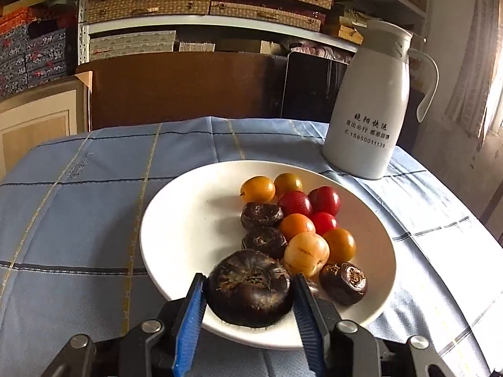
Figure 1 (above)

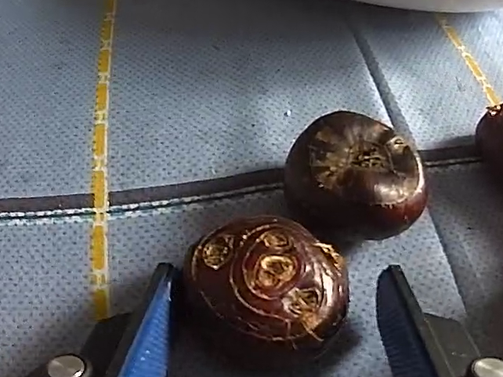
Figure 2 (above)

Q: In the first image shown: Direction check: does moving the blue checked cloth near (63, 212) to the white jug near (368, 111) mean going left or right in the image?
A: Right.
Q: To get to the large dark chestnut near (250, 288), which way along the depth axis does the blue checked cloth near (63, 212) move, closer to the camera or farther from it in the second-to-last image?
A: Closer.
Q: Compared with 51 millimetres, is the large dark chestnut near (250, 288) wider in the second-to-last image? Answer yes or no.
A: No.
